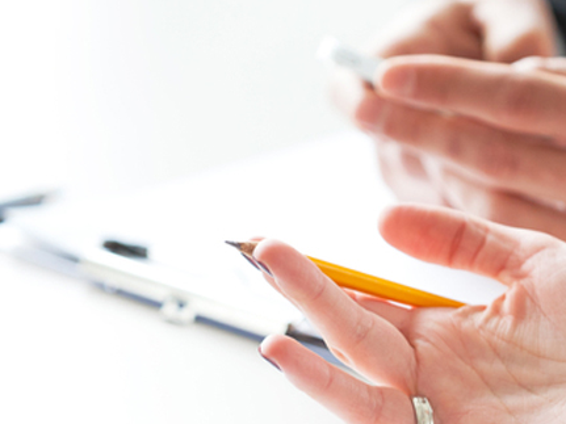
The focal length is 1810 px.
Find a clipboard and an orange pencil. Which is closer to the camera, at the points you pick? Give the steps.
Clipboard: pixel (214, 215), depth ≈ 82.8 cm
Orange pencil: pixel (365, 282), depth ≈ 66.0 cm
Compare the depths: 66.0 < 82.8
Closer to the camera: orange pencil
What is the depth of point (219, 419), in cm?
70.3
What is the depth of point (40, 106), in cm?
99.7
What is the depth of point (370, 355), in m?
0.649
